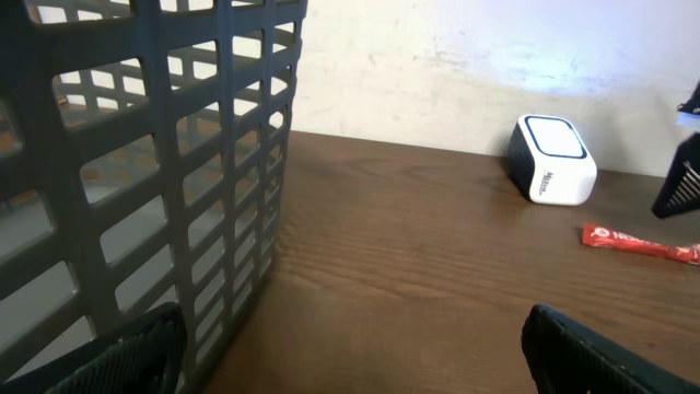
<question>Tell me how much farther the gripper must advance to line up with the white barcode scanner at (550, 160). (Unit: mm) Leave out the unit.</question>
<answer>359</answer>
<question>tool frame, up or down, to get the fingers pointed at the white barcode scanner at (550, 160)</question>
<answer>down</answer>
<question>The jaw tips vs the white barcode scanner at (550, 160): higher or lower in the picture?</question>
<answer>lower</answer>
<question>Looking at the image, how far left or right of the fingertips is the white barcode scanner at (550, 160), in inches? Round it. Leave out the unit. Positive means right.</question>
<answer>10</answer>
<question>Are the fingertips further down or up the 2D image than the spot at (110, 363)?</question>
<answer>up</answer>
